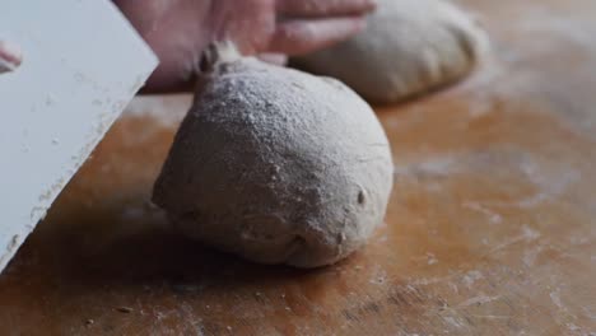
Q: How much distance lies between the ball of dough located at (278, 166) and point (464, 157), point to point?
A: 0.226 m
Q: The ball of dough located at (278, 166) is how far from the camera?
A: 0.792 m
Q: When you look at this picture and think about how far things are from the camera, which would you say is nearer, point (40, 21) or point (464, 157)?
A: point (40, 21)
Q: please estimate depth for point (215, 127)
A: 0.810 m
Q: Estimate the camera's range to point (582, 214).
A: 0.892 m
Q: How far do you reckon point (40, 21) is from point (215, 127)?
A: 0.143 m
